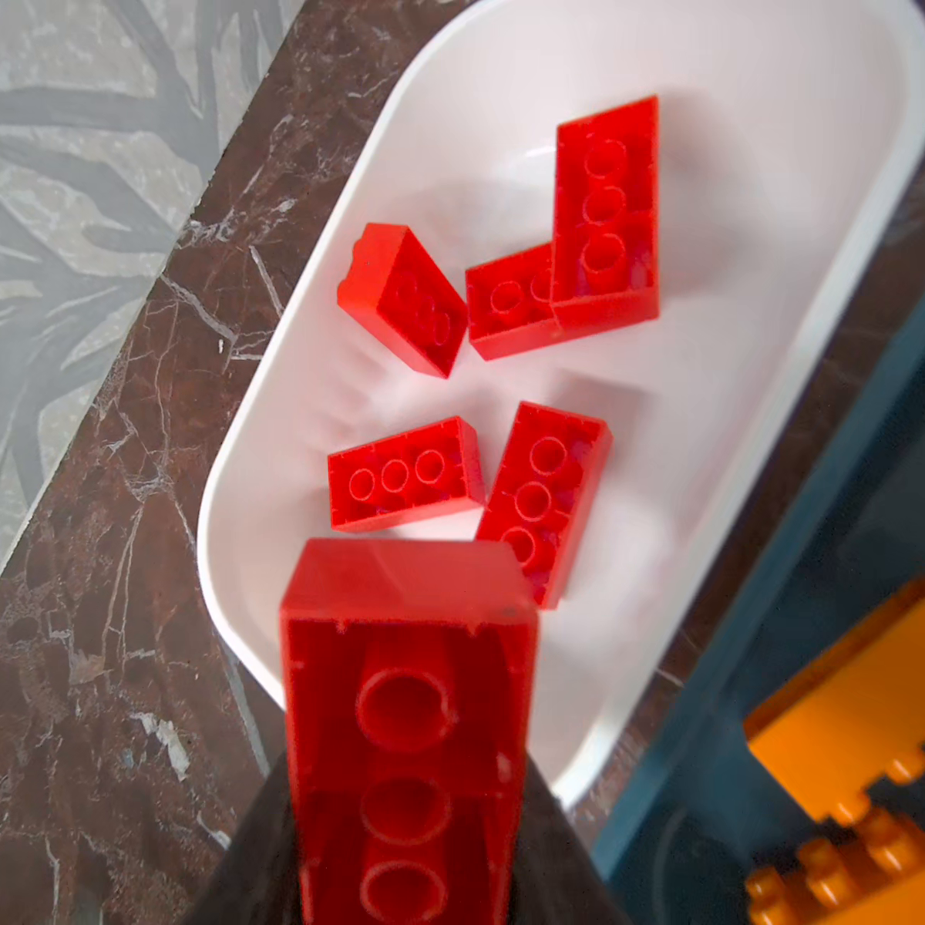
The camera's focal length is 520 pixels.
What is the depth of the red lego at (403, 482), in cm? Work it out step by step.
Actual span: about 3.4 cm
Edges: (394, 436), (412, 520)
Span in pixels = sqrt((412 - 394)^2 + (520 - 436)^2) = 86 px
Distance = focal length * actual span / span in pixels = 520 * 3.4 / 86 = 20.6 cm
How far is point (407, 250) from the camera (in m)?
0.190
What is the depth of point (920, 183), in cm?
16.7
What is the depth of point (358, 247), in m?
0.195
